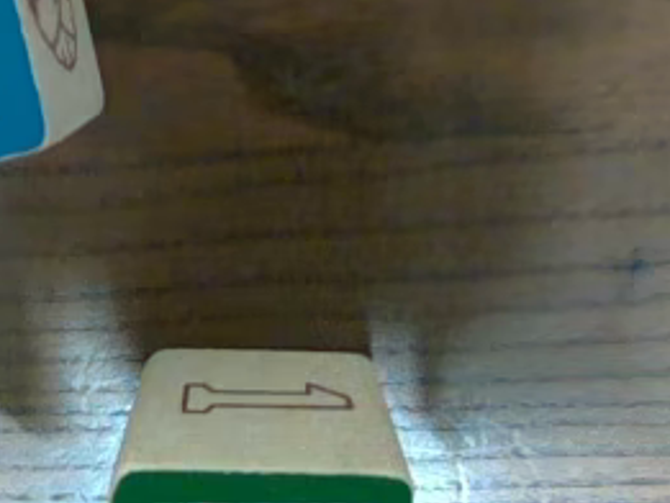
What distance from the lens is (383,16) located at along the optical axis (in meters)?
0.098

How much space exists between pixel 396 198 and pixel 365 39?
0.019m

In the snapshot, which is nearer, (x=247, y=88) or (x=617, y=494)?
(x=247, y=88)

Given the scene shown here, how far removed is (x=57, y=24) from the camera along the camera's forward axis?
3.08 inches

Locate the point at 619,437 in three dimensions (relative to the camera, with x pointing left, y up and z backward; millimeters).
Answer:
(-38, -25, -116)

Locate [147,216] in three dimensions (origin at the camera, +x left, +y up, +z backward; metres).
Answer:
(0.023, 0.004, -0.101)

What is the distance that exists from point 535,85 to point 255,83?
33 mm

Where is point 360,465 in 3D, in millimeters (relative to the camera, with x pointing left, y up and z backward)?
(-2, -21, -81)

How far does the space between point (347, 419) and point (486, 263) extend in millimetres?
29

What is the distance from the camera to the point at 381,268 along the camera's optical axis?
106 millimetres

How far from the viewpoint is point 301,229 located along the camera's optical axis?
0.103 meters

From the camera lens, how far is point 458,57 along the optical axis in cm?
10.0

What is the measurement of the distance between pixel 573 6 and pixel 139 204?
5.5 cm

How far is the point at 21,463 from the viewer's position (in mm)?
108

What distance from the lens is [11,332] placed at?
0.103 meters

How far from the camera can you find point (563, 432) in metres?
0.115

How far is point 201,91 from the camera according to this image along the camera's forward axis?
98 millimetres

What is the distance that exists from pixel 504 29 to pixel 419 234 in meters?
0.026

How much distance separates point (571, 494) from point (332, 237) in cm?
5.0
